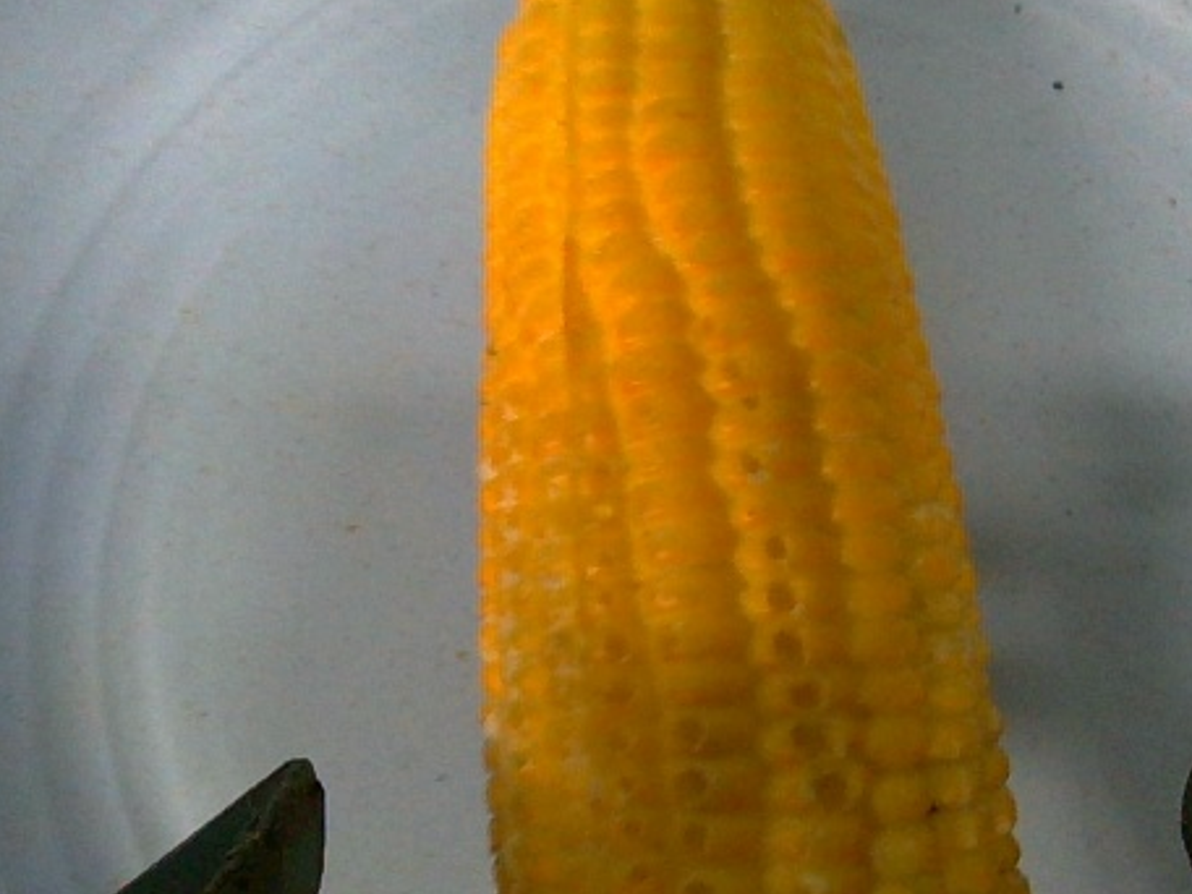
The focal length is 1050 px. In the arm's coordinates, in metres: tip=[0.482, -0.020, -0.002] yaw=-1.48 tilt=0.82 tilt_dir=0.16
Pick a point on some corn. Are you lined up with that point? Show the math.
Corn: at (730, 563)
Spot straight below the gripper: (746, 784)
Offset right in the picture ≈ -0.001 m
Offset up in the picture ≈ 0.014 m
Picture right, in the arm's axes = (cos(yaw), sin(yaw)) = (cos(-1.48), sin(-1.48)) = (0.091, -0.996)
Picture up, in the arm's axes = (-sin(yaw), cos(yaw)) = (0.996, 0.091)
Move = offset right · picture right + offset up · picture up = -0.001 · (0.091, -0.996) + 0.014 · (0.996, 0.091) = (0.014, 0.002) m
New position = tip + move = (0.482, -0.020) + (0.014, 0.002) = (0.496, -0.018) m
Length of the move = √(0.014² + 0.002²) = 0.014 m
Lined up (within 0.02 m)? 0.014 < 0.02, so yes
